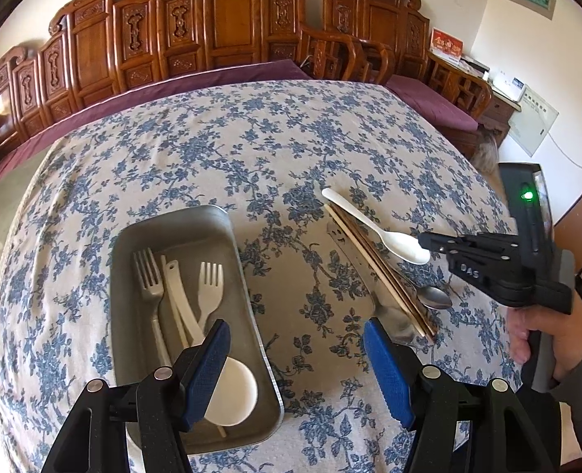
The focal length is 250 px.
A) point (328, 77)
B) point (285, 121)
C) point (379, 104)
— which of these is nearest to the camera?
point (285, 121)

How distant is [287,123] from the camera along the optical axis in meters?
0.44

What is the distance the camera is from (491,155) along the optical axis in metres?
1.29

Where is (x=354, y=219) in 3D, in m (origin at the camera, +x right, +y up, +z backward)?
(0.079, 0.022, -0.309)

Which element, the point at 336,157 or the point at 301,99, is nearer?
the point at 336,157

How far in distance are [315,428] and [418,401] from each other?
155 mm

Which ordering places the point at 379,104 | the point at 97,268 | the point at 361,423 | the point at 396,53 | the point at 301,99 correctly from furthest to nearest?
1. the point at 396,53
2. the point at 379,104
3. the point at 301,99
4. the point at 97,268
5. the point at 361,423

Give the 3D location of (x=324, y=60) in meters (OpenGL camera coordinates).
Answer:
(0.127, 0.707, -0.821)

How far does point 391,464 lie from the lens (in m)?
0.14

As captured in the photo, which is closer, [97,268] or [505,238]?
[505,238]

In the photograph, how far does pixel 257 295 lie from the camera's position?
0.794ft

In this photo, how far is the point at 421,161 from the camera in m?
0.41

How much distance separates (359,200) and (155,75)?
1194mm

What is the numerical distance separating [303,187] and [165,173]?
0.20 metres

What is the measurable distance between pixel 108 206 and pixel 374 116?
0.54m

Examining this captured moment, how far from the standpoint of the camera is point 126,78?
0.84 metres

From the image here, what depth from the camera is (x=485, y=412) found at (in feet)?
0.16

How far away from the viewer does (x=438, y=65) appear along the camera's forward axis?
1.05 meters

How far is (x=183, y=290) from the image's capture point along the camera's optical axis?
0.21m

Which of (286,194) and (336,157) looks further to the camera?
(336,157)

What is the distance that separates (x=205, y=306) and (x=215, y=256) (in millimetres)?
56

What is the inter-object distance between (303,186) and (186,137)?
0.785 feet

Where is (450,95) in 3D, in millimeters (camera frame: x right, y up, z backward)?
(879, 821, -1054)
